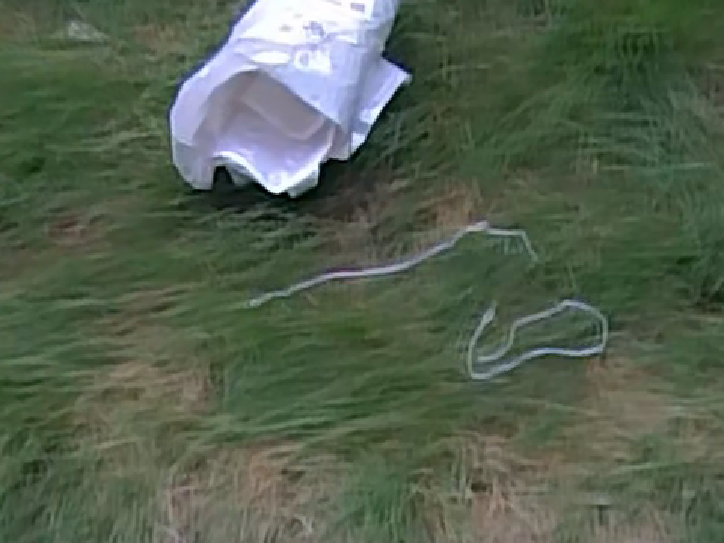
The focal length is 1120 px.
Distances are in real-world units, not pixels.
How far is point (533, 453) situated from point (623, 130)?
14.40 inches

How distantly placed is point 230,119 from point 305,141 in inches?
2.64

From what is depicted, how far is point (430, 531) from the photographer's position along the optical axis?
0.67 metres

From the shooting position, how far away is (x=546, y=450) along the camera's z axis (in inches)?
29.87

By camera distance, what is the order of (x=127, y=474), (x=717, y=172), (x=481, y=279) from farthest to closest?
(x=717, y=172) → (x=481, y=279) → (x=127, y=474)

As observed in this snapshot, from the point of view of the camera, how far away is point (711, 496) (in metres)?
0.68

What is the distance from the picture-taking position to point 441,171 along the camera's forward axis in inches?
39.10

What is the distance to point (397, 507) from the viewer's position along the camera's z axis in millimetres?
680

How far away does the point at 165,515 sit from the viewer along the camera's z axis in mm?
692

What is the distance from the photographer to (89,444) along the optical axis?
73.4cm

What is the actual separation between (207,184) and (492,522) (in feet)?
1.39

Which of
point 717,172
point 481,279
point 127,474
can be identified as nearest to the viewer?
point 127,474

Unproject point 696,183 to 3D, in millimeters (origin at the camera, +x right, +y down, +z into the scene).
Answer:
(284, -74, 961)

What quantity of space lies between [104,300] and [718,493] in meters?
0.49

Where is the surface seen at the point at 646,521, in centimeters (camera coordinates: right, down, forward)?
(17.7, 15.6, 69.3)

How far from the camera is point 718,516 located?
672 millimetres

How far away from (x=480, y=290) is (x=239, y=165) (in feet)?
0.76

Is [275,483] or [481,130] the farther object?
[481,130]

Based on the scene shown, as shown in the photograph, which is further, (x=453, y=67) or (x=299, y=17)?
(x=453, y=67)

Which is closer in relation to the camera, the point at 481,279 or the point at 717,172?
the point at 481,279

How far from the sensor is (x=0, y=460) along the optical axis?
70.9 cm

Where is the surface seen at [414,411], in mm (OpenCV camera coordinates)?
(35, 94, 753)

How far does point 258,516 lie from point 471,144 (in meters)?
0.44
